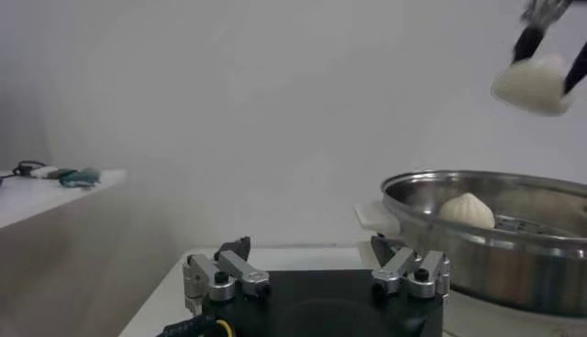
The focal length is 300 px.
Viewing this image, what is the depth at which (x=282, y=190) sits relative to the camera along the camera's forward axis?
709mm

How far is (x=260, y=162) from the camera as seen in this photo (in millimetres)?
694

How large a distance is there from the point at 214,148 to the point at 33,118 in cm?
41.0

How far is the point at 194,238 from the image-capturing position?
736 mm

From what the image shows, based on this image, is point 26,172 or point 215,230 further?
point 215,230

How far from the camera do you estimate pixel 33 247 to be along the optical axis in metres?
0.734

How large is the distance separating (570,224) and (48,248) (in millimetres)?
1059

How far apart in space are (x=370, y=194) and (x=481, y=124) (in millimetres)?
295

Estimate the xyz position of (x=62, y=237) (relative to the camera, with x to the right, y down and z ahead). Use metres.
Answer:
(-0.573, 0.162, 0.731)

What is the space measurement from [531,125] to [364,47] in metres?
0.421

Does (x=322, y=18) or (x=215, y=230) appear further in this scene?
(x=215, y=230)

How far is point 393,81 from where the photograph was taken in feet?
2.141

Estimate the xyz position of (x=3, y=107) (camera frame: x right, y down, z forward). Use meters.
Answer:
(-0.652, -0.142, 0.664)

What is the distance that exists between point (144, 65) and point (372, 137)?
20.65 inches

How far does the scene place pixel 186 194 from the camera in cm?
71.1

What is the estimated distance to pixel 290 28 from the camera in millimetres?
629

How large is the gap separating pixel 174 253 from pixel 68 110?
0.406 meters

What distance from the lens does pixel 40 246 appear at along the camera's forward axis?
28.91 inches

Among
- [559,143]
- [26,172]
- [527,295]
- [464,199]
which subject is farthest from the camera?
[559,143]

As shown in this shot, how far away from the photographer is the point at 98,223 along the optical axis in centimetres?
72.5

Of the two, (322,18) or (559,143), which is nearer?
(322,18)

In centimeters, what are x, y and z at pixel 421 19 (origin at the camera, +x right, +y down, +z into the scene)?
(26.2, -31.7, 62.5)

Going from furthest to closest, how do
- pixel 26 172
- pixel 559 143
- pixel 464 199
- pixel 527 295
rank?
1. pixel 559 143
2. pixel 26 172
3. pixel 464 199
4. pixel 527 295
